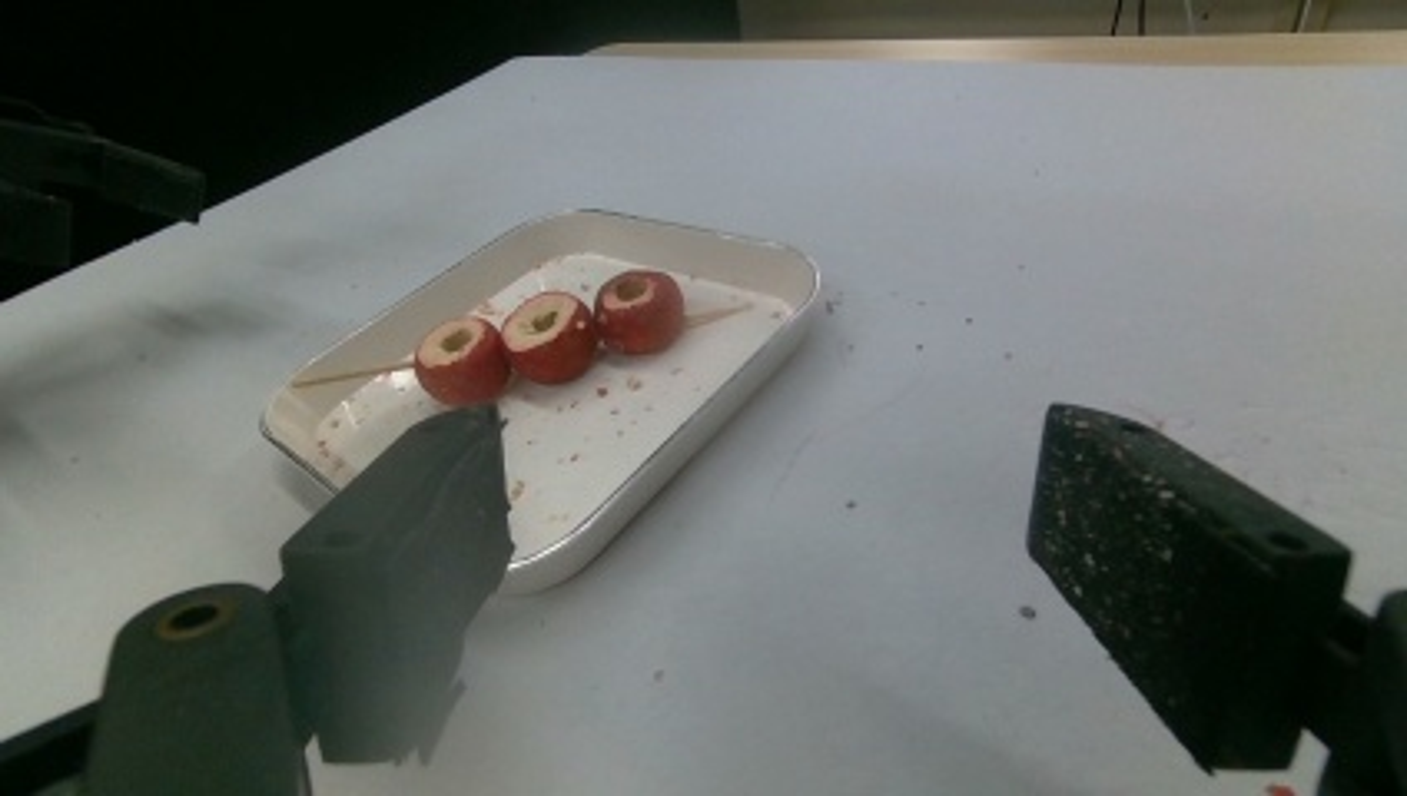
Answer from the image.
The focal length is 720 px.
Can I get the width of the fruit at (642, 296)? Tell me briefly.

Somewhere near 2.8 cm.

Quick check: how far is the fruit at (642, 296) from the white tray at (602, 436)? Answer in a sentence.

My estimate is 4.8 cm.

